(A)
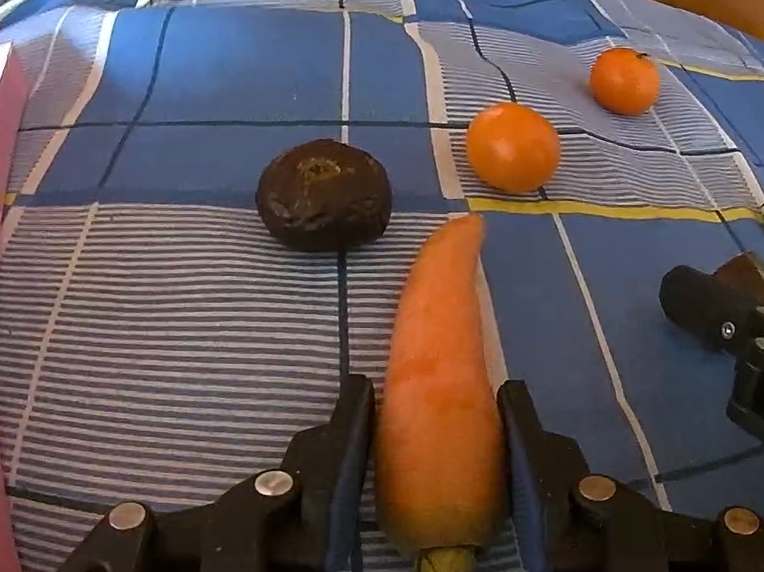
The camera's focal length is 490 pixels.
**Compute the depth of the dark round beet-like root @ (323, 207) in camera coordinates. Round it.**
~14 cm

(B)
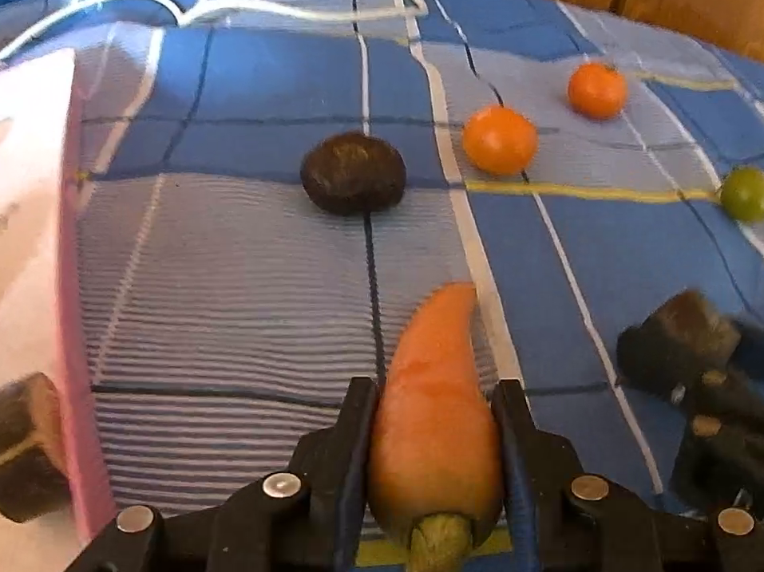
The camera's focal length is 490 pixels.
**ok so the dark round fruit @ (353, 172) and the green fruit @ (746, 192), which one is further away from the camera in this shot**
The green fruit

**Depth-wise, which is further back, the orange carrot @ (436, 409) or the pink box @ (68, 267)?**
The pink box

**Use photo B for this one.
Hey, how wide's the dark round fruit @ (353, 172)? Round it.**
~4 cm

